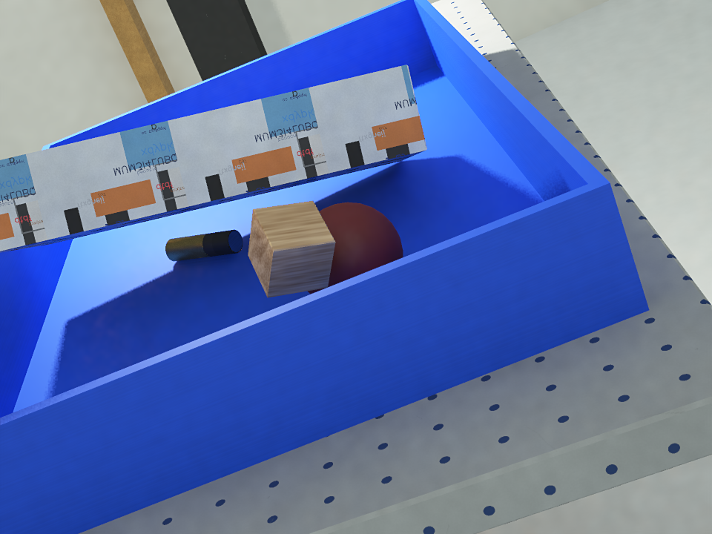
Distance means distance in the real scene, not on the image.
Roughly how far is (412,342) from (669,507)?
3.842 ft

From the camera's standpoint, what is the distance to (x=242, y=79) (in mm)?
1120

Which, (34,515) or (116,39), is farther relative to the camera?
(116,39)

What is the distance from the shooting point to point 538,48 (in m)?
3.84

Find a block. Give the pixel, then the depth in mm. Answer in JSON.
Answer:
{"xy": [291, 248], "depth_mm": 628}

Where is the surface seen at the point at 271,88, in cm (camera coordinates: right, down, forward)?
(-8.3, -17.5, 112.7)

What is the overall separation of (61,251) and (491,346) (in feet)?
1.80

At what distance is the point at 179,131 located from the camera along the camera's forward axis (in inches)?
28.39

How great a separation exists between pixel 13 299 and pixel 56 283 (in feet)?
0.38

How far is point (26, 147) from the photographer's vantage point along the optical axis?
12.377ft

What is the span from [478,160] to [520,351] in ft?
0.98

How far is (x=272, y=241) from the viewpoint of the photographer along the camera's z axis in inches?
24.76

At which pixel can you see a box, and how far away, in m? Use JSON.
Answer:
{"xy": [208, 159], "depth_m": 0.723}

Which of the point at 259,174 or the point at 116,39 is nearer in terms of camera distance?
the point at 259,174

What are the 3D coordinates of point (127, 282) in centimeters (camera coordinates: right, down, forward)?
(-18.3, 1.2, 91.4)

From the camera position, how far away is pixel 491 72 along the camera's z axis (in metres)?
0.80

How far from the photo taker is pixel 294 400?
590 mm

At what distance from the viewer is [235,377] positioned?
581mm

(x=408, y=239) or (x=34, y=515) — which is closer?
(x=34, y=515)
